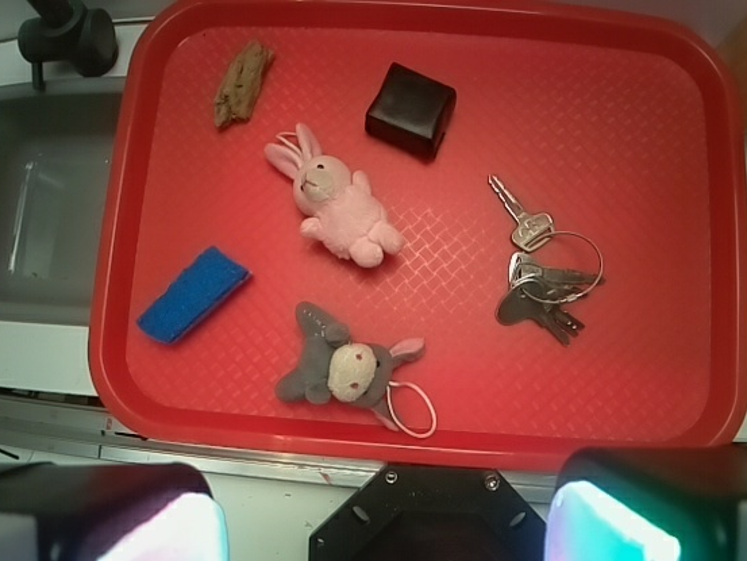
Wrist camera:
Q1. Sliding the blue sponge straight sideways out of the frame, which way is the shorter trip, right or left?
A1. Left

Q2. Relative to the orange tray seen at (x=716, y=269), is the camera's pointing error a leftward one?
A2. Yes

